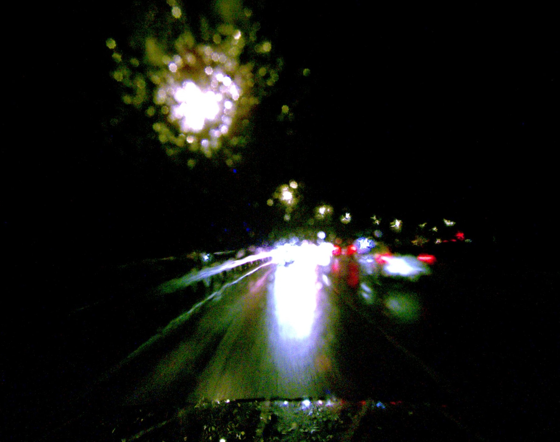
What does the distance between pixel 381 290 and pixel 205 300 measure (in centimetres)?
570

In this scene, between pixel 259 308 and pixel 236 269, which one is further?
pixel 236 269

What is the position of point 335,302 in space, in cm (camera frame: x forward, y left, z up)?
(845, -157, -229)

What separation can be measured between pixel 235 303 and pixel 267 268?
11.0 metres

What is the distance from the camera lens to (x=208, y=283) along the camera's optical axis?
1204 cm

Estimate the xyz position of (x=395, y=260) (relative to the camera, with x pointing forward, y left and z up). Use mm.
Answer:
(9280, -3518, -1222)

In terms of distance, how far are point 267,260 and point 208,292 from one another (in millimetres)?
16239

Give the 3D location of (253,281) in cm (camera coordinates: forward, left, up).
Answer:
(1343, 120, -271)

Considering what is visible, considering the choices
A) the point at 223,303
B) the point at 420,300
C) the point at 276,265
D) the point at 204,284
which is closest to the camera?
the point at 223,303

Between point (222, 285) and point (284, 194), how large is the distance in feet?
111

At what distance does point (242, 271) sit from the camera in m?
17.1

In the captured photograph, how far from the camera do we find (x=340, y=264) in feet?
73.1

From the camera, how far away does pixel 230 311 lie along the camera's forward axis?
25.0 ft

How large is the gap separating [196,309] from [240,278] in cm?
677

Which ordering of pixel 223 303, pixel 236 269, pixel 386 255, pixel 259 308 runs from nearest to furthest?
pixel 259 308 → pixel 223 303 → pixel 386 255 → pixel 236 269

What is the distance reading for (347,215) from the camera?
891 inches

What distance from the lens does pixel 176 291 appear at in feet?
24.6

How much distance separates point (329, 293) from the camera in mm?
9758

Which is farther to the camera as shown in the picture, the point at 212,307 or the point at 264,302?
the point at 264,302

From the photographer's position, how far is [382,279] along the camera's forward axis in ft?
32.4

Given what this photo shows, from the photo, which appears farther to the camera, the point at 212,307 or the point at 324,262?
the point at 324,262

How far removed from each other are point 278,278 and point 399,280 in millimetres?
6349

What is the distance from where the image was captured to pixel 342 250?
2238cm
